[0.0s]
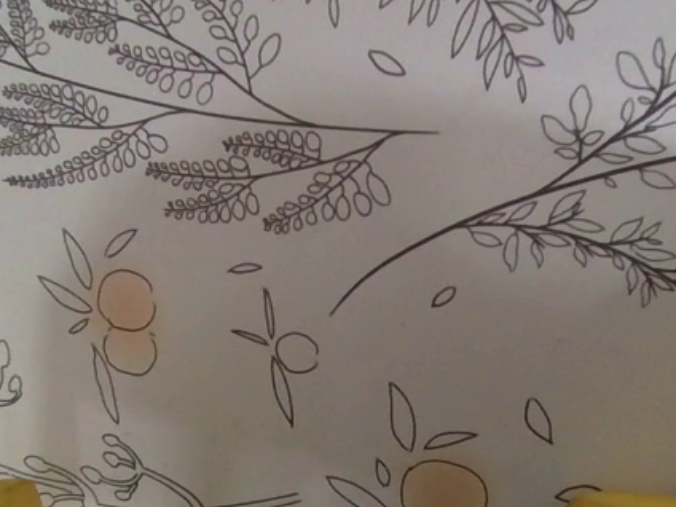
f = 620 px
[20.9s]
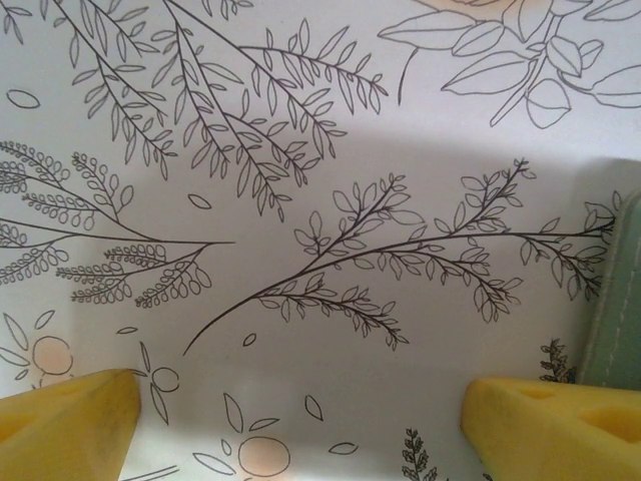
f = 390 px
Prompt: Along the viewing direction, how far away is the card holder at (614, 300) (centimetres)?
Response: About 7.9 cm.

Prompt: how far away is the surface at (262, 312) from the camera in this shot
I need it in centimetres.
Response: About 9.0 cm.

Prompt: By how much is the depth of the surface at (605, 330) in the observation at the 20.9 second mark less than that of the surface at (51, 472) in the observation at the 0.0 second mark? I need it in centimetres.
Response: 2.6 cm.

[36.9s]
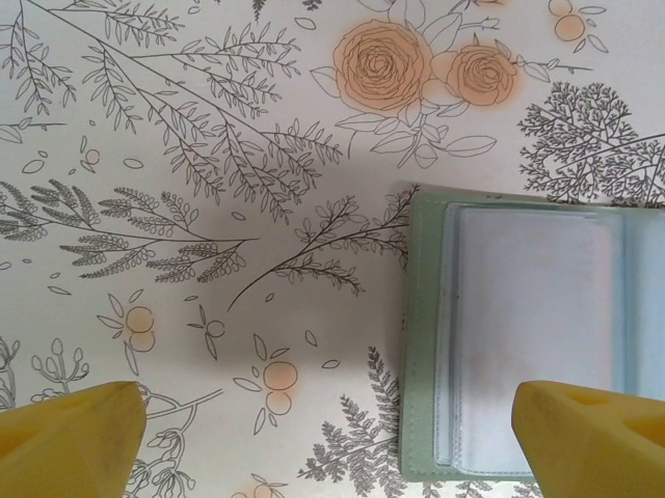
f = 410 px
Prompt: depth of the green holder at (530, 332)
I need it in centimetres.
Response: About 14.5 cm.

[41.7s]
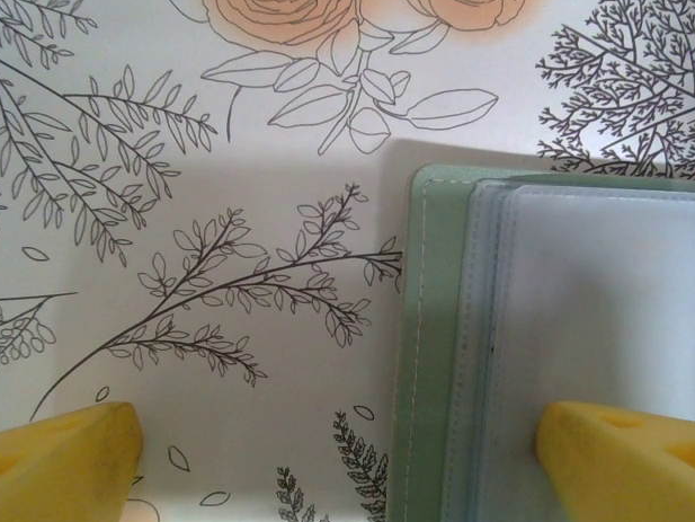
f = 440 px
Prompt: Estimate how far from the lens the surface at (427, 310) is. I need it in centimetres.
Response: About 9.1 cm.

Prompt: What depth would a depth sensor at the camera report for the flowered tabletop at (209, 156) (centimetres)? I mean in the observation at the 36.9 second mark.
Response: About 16.0 cm.

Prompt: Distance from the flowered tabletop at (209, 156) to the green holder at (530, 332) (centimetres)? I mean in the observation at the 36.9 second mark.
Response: About 13.9 cm.

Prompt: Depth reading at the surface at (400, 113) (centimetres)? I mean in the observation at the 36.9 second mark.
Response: About 16.3 cm.

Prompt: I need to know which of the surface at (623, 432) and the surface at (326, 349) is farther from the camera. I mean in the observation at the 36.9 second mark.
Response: The surface at (326, 349).

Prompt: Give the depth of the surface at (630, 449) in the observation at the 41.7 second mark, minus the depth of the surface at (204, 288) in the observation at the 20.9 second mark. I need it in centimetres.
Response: -2.1 cm.

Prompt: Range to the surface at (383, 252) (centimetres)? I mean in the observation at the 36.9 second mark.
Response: About 15.8 cm.

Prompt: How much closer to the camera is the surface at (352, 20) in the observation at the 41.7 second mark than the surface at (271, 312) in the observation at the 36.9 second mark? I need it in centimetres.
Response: 6.0 cm.

